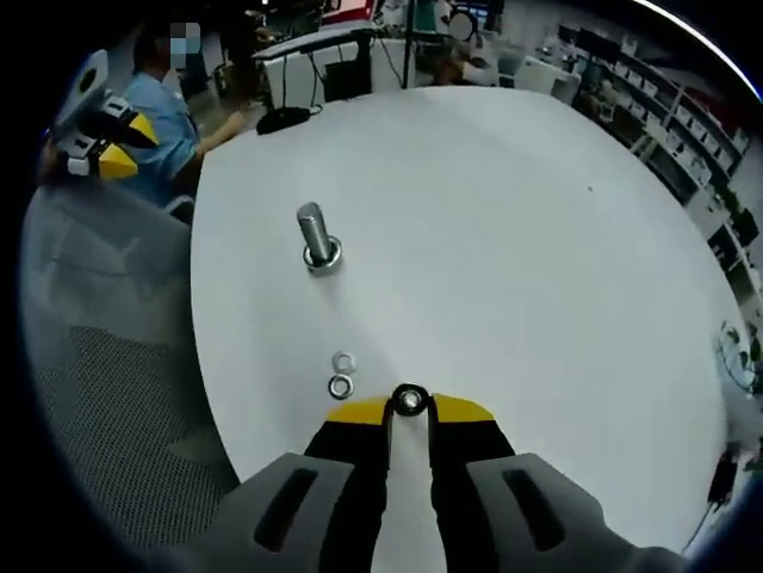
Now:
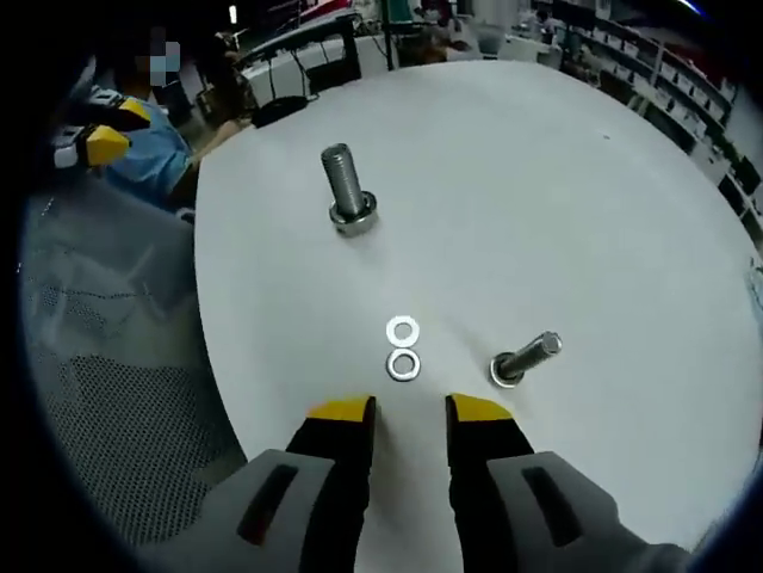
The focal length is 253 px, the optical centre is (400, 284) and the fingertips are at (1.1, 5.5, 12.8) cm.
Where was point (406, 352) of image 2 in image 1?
[344, 377]
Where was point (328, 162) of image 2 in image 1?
[302, 220]
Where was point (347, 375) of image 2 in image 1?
[301, 388]
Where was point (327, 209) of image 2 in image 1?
[301, 247]
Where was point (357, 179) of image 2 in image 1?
[325, 234]
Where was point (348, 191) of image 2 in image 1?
[318, 242]
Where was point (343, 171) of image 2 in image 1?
[315, 228]
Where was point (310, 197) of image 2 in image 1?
[291, 226]
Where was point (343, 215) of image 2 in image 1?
[313, 258]
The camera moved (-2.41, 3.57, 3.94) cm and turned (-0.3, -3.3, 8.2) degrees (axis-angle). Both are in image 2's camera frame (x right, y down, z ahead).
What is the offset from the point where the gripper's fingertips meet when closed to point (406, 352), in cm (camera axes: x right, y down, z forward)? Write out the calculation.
Match in image 1: (344, 377)
Lens distortion: too large to triangulate
Depth ≈ 13.9 cm
Right of the camera = (x - centre x) · depth / focal length = (406 - 400) · 13.9 / 253 = 0.3 cm
Down from the camera = (y - centre y) · depth / focal length = (352 - 284) · 13.9 / 253 = 3.7 cm
From the fingertips = (right, down, depth) - fingertips = (0.3, 3.7, 13.9) - (1.1, 5.5, 12.8) = (-0.8, -1.8, 1.1) cm
Between the fingers? maybe
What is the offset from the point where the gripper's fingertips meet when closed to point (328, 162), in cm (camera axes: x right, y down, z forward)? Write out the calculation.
Match in image 1: (302, 220)
Lens distortion: too large to triangulate
Depth ≈ 13.6 cm
Right of the camera ≈ -4.4 cm
Down from the camera ≈ -7.4 cm
From the fingertips = (right, down, depth) - fingertips = (-4.4, -7.4, 13.6) - (1.1, 5.5, 12.8) = (-5.5, -12.9, 0.8) cm
Between the fingers? no
